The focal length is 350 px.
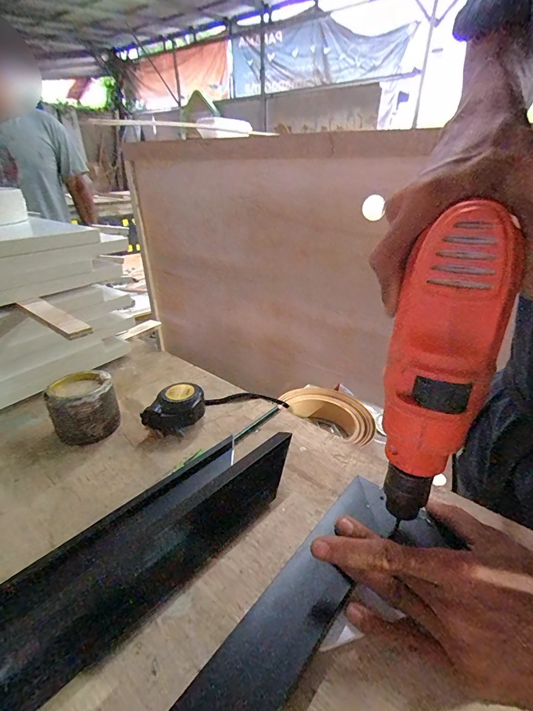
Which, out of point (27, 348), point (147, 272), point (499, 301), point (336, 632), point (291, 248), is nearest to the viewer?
point (499, 301)

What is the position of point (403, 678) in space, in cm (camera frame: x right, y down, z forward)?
(8.6, 20.3, 21.9)

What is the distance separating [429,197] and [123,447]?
0.38 meters

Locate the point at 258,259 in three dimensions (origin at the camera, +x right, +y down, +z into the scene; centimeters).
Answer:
(-2.8, -32.3, 116.8)

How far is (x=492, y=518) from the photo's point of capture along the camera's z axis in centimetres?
32.3

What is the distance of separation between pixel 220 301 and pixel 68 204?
2.806 ft

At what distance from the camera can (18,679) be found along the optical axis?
20.9cm

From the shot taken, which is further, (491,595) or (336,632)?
(336,632)

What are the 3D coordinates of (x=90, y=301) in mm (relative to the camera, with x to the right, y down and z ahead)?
(-262, -80, 518)

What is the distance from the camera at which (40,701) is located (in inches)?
8.12

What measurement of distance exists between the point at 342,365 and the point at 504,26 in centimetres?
94.9

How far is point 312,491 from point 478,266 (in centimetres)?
25.1

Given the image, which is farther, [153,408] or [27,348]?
[27,348]

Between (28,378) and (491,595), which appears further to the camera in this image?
(28,378)

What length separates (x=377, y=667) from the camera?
0.22 m

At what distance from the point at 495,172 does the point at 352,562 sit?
26.2 cm

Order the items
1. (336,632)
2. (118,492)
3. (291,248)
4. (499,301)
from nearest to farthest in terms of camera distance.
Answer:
(499,301) → (336,632) → (118,492) → (291,248)

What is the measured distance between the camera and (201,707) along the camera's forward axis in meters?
0.19

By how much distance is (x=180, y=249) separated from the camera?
1.31 meters

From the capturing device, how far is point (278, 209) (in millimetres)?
1056

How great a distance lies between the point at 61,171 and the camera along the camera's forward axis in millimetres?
1376

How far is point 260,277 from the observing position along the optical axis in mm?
1193

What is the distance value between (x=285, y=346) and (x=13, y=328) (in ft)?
2.71
